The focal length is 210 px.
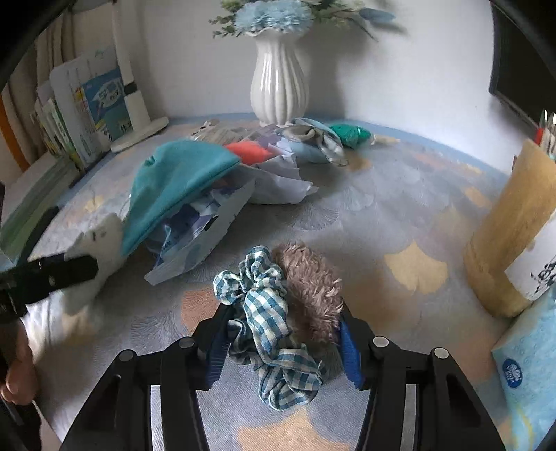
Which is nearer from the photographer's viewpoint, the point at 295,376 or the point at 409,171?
the point at 295,376

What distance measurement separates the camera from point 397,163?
0.231 metres

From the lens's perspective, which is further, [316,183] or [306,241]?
[316,183]

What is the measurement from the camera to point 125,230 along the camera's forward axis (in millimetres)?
112

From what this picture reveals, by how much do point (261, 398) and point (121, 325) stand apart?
0.112 m

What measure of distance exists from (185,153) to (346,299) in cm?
15.1

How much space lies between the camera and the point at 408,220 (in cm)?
16.9

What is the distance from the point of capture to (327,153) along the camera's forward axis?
0.188 metres

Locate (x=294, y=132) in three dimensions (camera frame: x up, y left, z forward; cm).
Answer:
(10.7, -1.3, 18.4)

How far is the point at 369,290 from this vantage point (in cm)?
13.1

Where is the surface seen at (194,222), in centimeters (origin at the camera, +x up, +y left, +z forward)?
(1.3, 5.1, 12.0)

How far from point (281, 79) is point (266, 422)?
35.9 centimetres

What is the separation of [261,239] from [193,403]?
5.00 inches

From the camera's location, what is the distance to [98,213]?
0.199 m

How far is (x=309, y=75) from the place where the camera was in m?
0.302

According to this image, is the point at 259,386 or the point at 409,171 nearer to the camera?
the point at 259,386

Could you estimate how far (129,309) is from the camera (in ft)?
0.410

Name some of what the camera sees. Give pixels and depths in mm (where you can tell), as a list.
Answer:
- blue checked scrunchie (264, 312): 85 mm
- tan fuzzy scrunchie (313, 292): 97 mm
- cardboard tube (508, 228)
- white vase (278, 87): 243 mm
